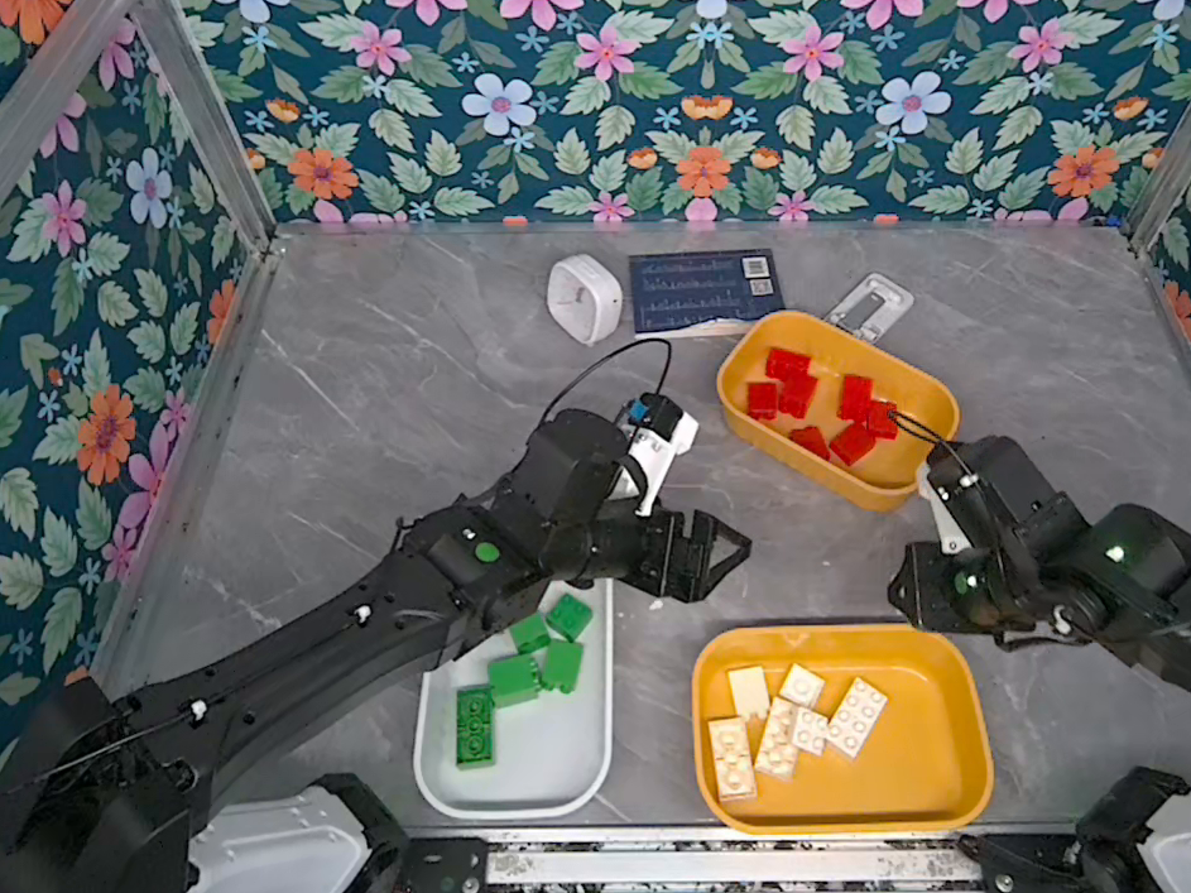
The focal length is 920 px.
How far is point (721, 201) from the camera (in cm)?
123.3
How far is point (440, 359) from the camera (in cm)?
109.4
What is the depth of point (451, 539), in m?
0.587
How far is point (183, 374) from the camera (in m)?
1.097
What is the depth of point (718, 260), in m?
1.174
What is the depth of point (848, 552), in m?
0.943
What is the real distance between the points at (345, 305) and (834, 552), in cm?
66.2
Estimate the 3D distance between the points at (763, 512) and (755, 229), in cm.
42.1
